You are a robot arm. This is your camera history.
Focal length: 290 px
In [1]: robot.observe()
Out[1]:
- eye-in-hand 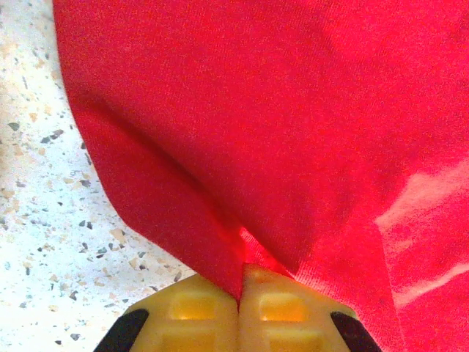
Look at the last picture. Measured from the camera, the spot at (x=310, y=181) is 0.090 meters away.
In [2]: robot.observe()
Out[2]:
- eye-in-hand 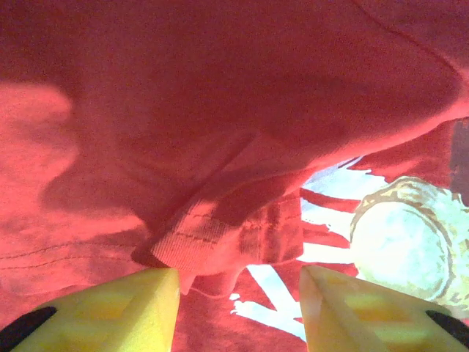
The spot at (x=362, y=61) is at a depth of 0.094 meters.
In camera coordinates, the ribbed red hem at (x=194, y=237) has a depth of 0.090 meters.
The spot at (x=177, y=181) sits 0.104 meters from the camera.
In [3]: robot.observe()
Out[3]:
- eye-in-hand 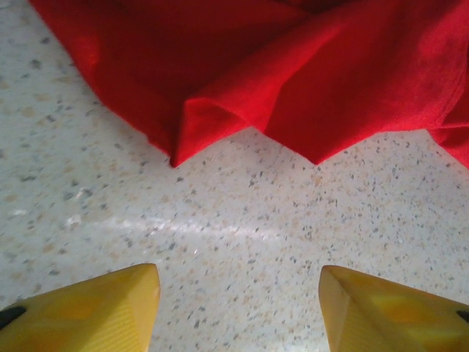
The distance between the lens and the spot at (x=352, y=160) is 0.166 meters.
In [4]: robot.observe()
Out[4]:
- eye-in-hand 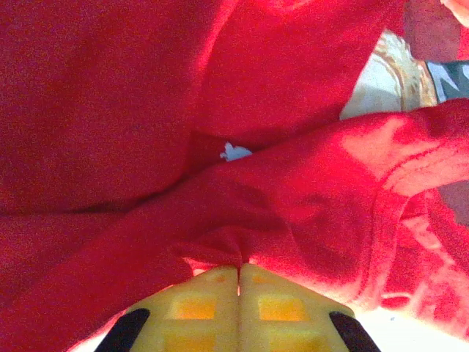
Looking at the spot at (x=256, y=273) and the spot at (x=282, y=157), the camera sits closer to the spot at (x=256, y=273).
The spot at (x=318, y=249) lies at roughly 0.124 meters from the camera.
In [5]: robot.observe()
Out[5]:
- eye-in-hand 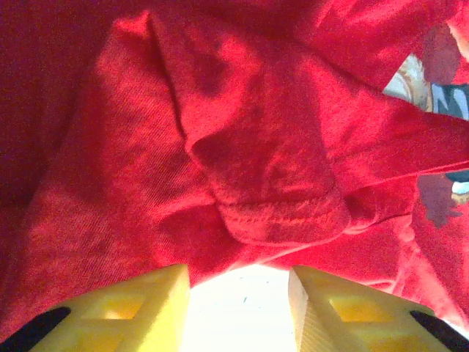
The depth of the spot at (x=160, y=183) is 0.110 meters.
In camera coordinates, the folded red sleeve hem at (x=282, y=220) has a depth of 0.122 meters.
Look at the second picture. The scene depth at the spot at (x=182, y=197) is 0.105 meters.
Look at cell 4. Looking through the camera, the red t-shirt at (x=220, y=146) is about 0.123 meters away.
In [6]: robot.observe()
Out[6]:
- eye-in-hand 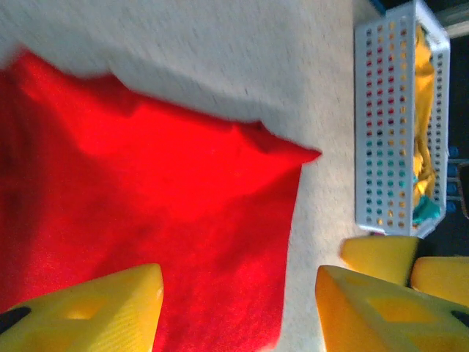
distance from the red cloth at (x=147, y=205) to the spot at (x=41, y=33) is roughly 0.113 meters
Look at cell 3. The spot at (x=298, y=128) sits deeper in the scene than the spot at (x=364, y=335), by 0.070 meters.
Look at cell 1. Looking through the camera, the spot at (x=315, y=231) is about 0.093 meters away.
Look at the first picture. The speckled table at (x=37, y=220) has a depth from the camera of 0.087 meters.
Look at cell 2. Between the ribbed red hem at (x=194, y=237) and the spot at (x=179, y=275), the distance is 0.015 meters.
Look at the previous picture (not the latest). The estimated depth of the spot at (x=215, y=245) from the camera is 0.126 meters.
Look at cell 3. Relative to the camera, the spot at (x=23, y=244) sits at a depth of 0.119 meters.
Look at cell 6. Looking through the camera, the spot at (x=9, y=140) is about 0.133 meters away.
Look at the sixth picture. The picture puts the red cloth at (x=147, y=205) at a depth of 0.176 meters.
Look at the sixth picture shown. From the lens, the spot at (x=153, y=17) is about 0.203 meters away.
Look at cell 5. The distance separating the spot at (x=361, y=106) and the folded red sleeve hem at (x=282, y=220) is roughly 0.069 meters.
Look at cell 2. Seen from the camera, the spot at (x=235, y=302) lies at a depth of 0.135 meters.
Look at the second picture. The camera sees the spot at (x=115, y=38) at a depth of 0.096 meters.
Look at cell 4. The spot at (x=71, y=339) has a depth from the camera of 0.096 meters.
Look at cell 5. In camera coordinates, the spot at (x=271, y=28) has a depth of 0.113 meters.
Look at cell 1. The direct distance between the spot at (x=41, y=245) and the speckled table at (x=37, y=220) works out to 0.009 meters.
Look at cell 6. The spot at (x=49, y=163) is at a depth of 0.139 meters.
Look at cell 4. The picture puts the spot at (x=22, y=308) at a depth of 0.096 meters.
